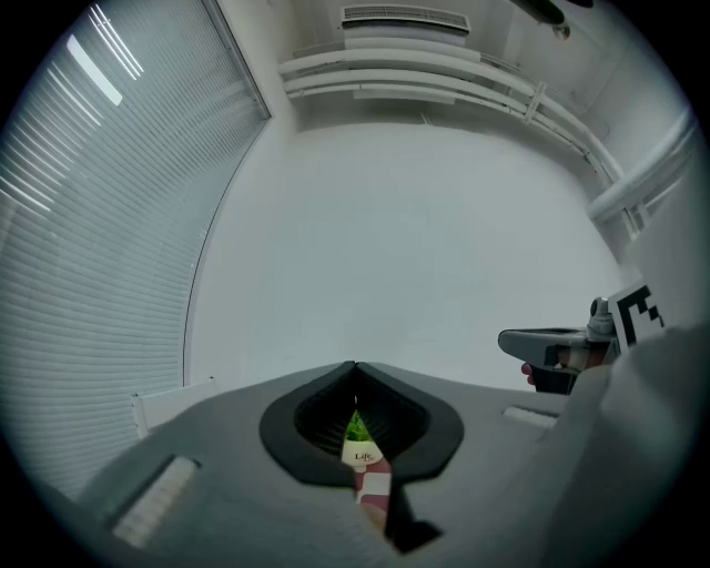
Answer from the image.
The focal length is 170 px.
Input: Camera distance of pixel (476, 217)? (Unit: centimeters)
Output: around 73.4 cm
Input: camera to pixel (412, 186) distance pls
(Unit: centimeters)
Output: around 81.1 cm
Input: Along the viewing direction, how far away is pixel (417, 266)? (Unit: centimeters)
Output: around 70.1 cm
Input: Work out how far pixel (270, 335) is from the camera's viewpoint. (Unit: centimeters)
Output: around 67.3 cm
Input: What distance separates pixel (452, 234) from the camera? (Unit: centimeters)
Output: around 72.3 cm
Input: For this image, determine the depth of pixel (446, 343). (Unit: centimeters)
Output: around 61.1 cm
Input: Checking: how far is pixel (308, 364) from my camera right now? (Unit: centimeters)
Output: around 63.4 cm
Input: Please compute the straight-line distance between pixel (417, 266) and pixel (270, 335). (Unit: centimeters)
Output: around 71.3 cm
